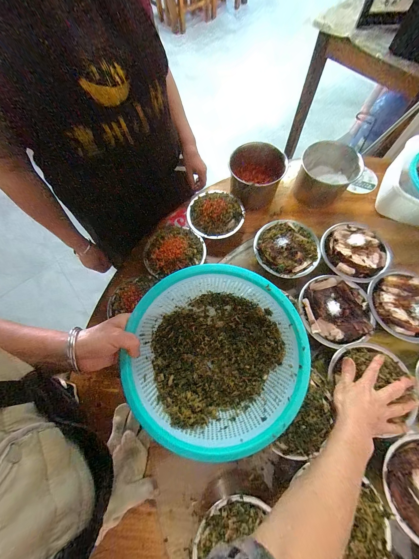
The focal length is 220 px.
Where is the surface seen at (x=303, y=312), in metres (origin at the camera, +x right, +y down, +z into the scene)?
(0.201, 0.070, 0.467)

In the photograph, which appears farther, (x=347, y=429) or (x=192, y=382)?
(x=192, y=382)

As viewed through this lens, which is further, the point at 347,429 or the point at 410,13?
the point at 410,13

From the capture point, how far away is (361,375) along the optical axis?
0.398 meters

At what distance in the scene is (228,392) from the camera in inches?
15.53

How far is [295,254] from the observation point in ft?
1.689

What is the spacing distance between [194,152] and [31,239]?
1.664 feet

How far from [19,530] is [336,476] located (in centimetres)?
31.6

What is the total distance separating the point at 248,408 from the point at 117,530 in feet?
1.123

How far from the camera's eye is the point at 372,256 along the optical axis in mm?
499

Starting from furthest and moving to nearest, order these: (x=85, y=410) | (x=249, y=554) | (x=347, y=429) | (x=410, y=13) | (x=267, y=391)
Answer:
(x=410, y=13), (x=85, y=410), (x=267, y=391), (x=347, y=429), (x=249, y=554)

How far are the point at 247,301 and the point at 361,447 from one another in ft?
0.849

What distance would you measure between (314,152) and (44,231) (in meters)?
0.783

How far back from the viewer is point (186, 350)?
40.4 cm

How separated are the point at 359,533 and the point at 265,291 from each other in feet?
1.259

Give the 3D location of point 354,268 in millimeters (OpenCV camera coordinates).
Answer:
(332, -24, 496)

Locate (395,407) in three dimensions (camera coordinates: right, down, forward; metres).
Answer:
(0.319, 0.219, 0.372)

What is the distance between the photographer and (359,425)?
1.050ft

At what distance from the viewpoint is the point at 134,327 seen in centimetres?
33.7

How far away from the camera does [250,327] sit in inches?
15.72

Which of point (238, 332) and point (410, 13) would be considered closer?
point (238, 332)

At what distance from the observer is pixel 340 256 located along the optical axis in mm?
502

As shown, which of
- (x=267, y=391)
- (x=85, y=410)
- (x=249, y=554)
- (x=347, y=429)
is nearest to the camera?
(x=249, y=554)
